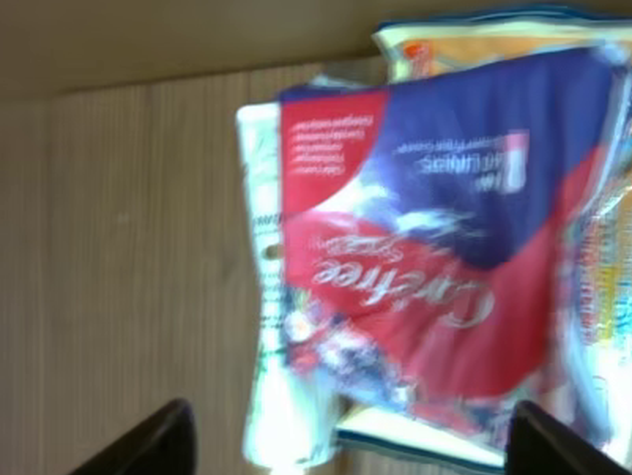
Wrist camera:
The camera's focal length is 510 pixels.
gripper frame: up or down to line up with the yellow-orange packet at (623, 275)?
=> Go down.
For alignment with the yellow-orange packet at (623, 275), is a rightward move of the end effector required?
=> Yep
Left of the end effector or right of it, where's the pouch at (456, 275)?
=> Right for the pouch at (456, 275).
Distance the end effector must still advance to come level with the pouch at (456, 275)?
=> The pouch at (456, 275): 9.7 cm.
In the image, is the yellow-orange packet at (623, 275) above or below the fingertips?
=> In the image, the yellow-orange packet at (623, 275) is above the fingertips.
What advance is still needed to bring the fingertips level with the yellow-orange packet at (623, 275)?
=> 11.5 cm more.
